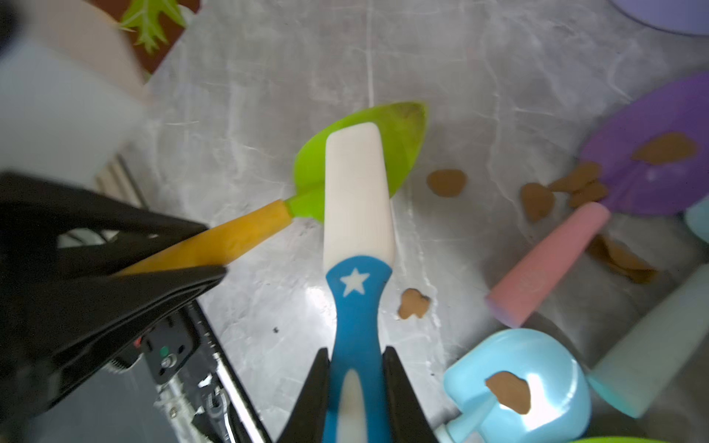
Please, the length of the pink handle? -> Roughly 0.105 metres
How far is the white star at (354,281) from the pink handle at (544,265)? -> Roughly 0.144 metres
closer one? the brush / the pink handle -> The brush
